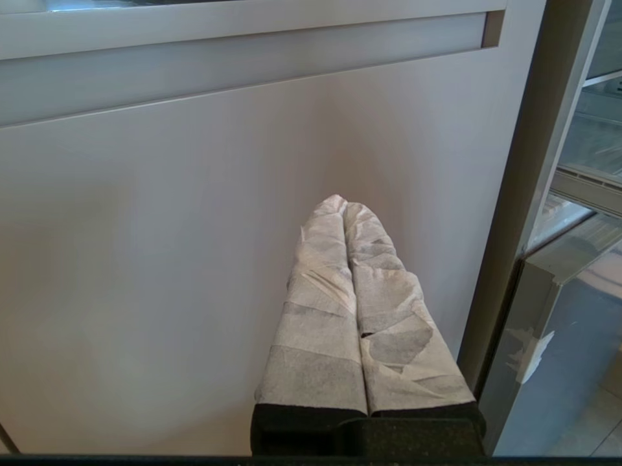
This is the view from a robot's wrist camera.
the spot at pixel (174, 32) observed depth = 0.228 m
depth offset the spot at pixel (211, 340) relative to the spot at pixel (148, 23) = 0.123 m
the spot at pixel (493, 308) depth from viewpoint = 0.644 m
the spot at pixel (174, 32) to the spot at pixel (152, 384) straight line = 0.251 m
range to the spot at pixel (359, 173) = 0.359 m
